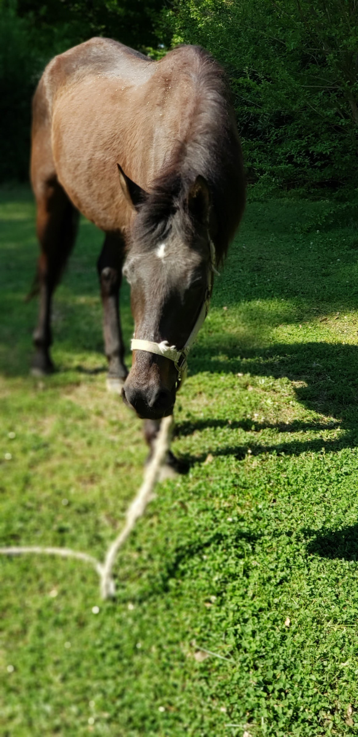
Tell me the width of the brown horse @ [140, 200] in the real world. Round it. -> 2 ft
